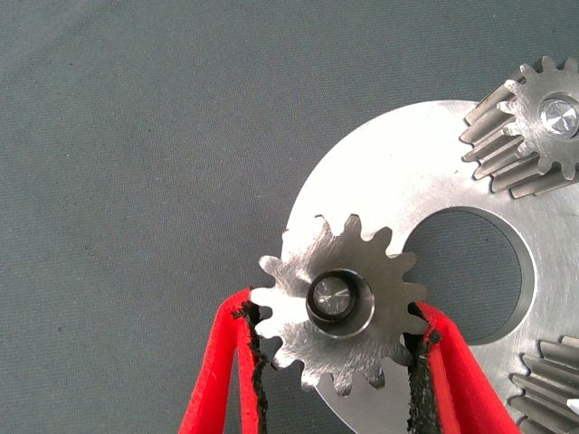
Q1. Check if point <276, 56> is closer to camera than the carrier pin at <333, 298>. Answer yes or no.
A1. No

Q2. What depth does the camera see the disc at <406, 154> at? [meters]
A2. Depth: 0.137 m.

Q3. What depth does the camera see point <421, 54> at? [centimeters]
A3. About 15.6 cm.

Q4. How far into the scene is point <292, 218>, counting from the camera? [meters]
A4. Approximately 0.133 m.

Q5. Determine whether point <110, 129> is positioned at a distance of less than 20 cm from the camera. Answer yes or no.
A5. Yes

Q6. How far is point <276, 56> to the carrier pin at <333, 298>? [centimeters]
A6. I'd say 11.5 cm.

